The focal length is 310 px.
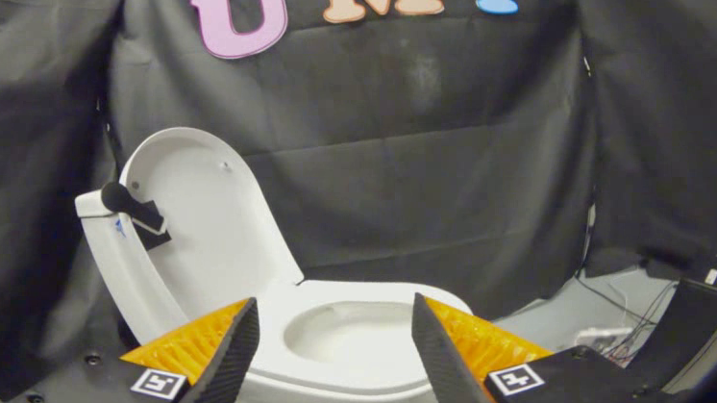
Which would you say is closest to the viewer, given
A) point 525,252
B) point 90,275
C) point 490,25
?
point 90,275

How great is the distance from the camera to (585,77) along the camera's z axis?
81.3 cm

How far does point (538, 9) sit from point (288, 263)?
45.37 inches

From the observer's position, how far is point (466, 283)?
0.893m

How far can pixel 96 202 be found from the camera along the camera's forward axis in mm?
331

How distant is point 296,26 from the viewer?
703 millimetres

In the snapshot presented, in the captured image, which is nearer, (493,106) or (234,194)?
(234,194)

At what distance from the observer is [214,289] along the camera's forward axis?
19.37 inches

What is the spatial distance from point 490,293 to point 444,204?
0.371m

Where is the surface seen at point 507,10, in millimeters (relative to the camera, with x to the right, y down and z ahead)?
(474, -658, 713)

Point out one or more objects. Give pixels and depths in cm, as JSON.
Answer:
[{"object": "toilet lid", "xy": [209, 217], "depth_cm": 53.2}]

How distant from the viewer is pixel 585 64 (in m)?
0.806

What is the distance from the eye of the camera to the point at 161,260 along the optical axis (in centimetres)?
40.9

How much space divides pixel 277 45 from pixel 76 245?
795 mm

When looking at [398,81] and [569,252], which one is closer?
[398,81]

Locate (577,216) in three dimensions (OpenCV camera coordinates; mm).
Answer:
(750, 74, 893)

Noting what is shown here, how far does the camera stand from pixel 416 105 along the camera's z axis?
2.633ft

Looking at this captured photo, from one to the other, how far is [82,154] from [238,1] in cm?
65.9
